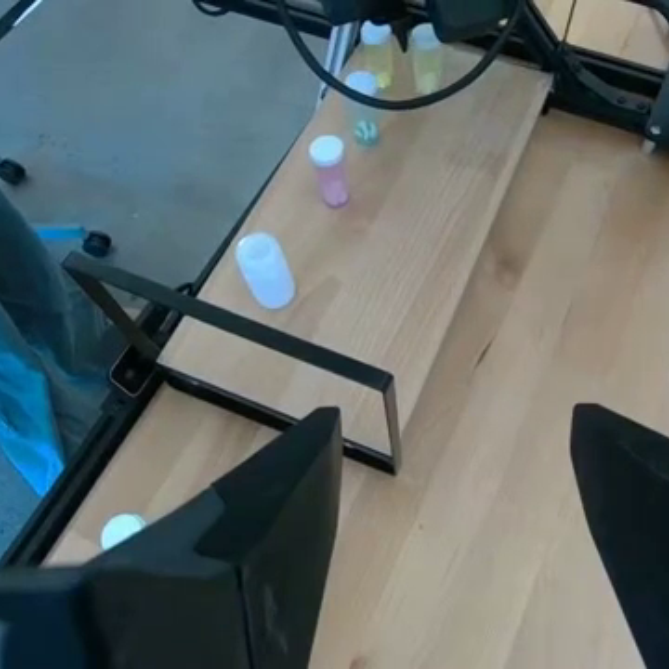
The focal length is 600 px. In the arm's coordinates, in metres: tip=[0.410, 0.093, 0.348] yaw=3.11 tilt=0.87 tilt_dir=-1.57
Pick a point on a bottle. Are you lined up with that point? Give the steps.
Bottle: at (327, 149)
Where the gripper would land, going straight down: (440, 604)
Offset right in the picture ≈ -0.083 m
Offset up in the picture ≈ 0.314 m
Picture right, in the arm's axes = (cos(yaw), sin(yaw)) = (cos(3.11), sin(3.11)) = (-1.000, 0.032)
Picture up, in the arm's axes = (-sin(yaw), cos(yaw)) = (-0.032, -1.000)
Move = offset right · picture right + offset up · picture up = -0.083 · (-1.000, 0.032) + 0.314 · (-0.032, -1.000) = (0.073, -0.317) m
Goal = tip + move = (0.410, 0.093) + (0.073, -0.317) = (0.483, -0.224) m
Distance to move = √(0.073² + (-0.317)²) = 0.325 m
Lined up (within 0.02 m)? 0.325 ≥ 0.02, so no
